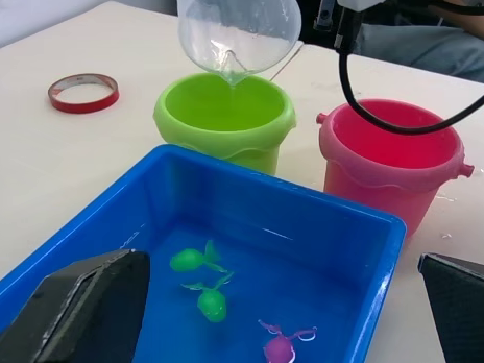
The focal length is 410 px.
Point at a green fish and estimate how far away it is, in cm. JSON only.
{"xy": [190, 260], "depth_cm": 31.3}
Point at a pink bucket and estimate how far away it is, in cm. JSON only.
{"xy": [380, 169], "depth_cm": 29.3}
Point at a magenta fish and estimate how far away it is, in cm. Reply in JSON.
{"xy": [279, 352], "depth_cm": 25.9}
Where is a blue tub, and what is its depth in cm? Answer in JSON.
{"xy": [313, 256], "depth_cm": 29.2}
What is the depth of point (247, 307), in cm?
29.3
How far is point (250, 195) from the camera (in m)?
0.294
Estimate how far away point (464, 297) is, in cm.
8.2
